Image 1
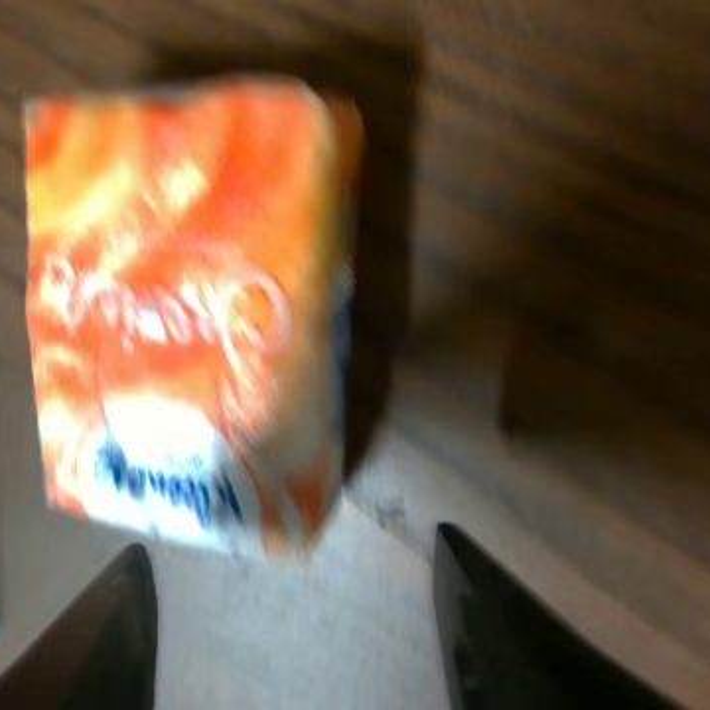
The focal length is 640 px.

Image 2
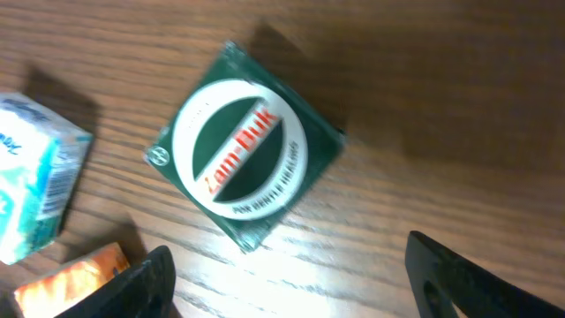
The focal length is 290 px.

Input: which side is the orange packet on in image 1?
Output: left
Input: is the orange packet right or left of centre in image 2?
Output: left
